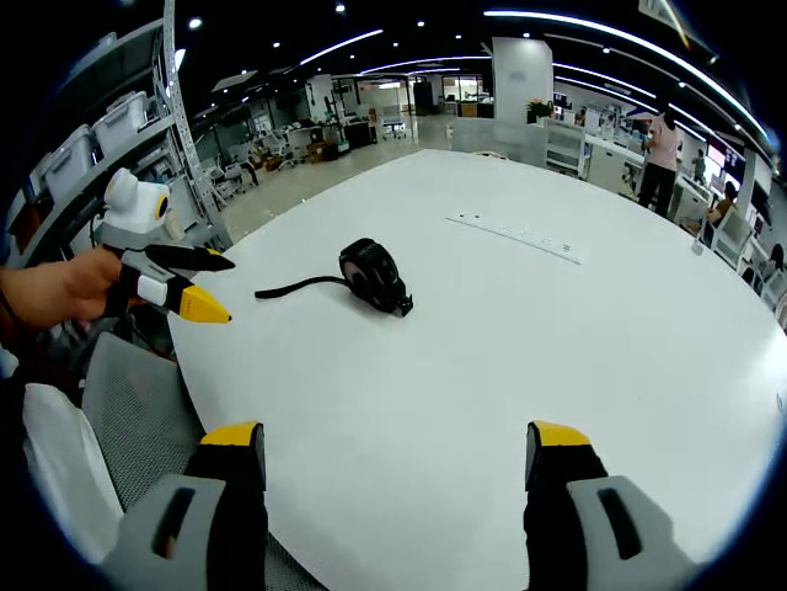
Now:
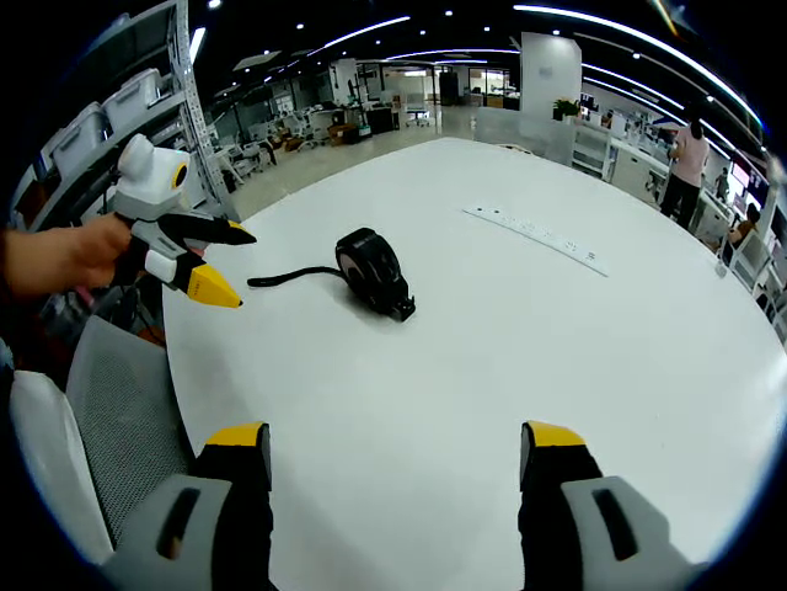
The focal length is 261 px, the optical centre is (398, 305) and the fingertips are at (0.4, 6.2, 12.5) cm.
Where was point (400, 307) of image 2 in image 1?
[400, 305]
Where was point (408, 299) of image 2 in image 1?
[407, 297]
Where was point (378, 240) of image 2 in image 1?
[378, 248]
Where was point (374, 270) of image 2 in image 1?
[377, 273]
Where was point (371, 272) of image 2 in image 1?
[375, 276]
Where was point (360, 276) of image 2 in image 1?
[365, 280]
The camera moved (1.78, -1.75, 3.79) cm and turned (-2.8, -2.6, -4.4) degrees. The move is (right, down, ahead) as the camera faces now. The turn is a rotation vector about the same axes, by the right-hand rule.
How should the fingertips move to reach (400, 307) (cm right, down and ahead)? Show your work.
Same point in image 1: (400, 305)
Lens distortion: small
Without the rotation = (400, 305) rotated by (2.8, 2.6, 4.4) degrees = (412, 293)
Disparity in y = 293 - 307 = -14 px
Pixels from centre = 293 - 305 = -12 px
Depth = (focal length · move down - pixels from centre · move ahead) / disparity = (261 · (-1.75) - (-12) · 3.79) / (-14) = (-456.75 - (-45.48)) / (-14) = -411.27 / (-14) = 29.4 cm
Right of the camera = (x - centre x) · depth / focal length = (400 - 398) · 29.4 / 261 = 0.2 cm
Down from the camera = (y - centre y) · depth / focal length = (307 - 305) · 29.4 / 261 = 0.2 cm
Offset = (right, down, depth) - fingertips = (0.2, 0.2, 29.4) - (0.4, 6.2, 12.5) = (-0.2, -6.0, 16.9) cm
Between the fingers? no
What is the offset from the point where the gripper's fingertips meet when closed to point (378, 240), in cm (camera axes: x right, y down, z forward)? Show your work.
Same point in image 1: (378, 248)
Lens distortion: small
Without the rotation = (378, 248) rotated by (2.8, 2.6, 4.4) degrees = (395, 234)
Disparity in x = 395 - 378 = 17 px
Pixels from centre = 395 - 398 = -3 px
Depth = (focal length · move right - pixels from centre · move ahead) / disparity = (261 · 1.78 - (-3) · 3.79) / 17 = (464.58 - (-11.37)) / 17 = 475.95 / 17 = 28.0 cm
Right of the camera = (x - centre x) · depth / focal length = (378 - 398) · 28.0 / 261 = -2.1 cm
Down from the camera = (y - centre y) · depth / focal length = (240 - 305) · 28.0 / 261 = -7.0 cm
Offset = (right, down, depth) - fingertips = (-2.1, -7.0, 28.0) - (0.4, 6.2, 12.5) = (-2.5, -13.2, 15.5) cm
Between the fingers? no
